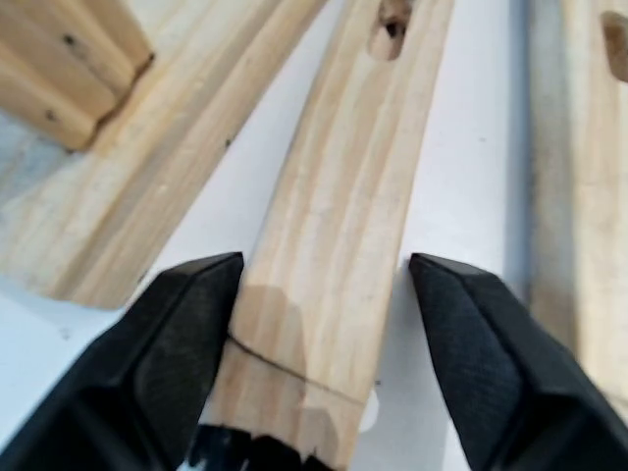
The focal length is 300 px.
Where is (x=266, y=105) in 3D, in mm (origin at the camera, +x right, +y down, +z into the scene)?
(-22, -61, 127)

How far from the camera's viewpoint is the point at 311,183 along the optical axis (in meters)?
0.09

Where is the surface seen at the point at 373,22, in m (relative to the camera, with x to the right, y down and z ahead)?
(0.021, -0.087, 0.113)

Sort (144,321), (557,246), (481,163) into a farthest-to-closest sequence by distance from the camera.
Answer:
1. (481,163)
2. (557,246)
3. (144,321)

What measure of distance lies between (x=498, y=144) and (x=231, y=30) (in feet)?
0.36

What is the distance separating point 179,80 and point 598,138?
136 millimetres

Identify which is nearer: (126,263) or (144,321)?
(144,321)

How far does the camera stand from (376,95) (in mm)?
103

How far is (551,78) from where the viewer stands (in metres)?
0.11

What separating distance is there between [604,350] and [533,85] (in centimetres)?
10.4

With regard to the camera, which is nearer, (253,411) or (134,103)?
(253,411)

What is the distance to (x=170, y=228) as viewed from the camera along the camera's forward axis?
107 mm

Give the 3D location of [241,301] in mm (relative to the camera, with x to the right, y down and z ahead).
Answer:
(-21, 14, 83)

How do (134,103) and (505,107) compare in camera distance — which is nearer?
(134,103)

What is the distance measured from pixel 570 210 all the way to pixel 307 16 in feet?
0.43

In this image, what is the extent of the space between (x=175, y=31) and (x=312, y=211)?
0.276 feet

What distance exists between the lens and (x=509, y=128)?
4.75 inches

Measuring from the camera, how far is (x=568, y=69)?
10.1 centimetres

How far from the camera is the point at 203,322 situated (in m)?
0.07

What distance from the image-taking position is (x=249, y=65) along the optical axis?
0.12m

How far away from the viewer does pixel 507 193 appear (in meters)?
0.11

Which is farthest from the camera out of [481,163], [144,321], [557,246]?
[481,163]

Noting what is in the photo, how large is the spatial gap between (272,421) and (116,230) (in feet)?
0.23
